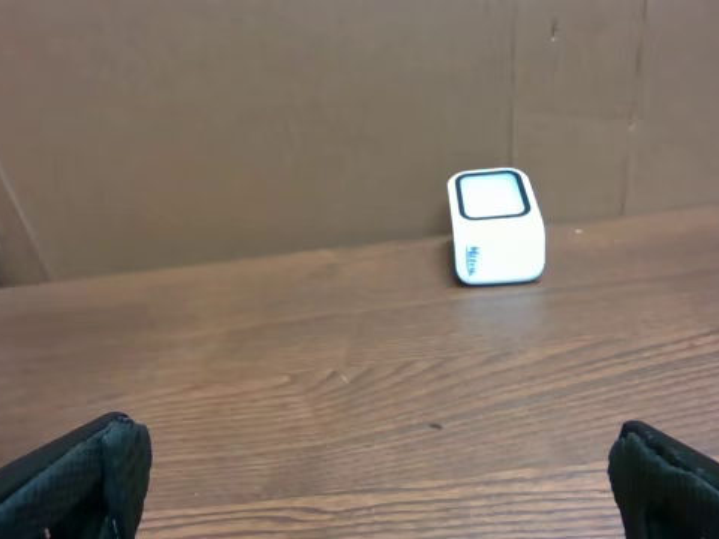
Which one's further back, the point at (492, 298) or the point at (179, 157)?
The point at (179, 157)
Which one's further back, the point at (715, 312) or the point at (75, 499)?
The point at (715, 312)
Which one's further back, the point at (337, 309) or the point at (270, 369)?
The point at (337, 309)
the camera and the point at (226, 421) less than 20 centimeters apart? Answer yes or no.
No
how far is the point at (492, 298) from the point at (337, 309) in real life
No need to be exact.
15 centimeters
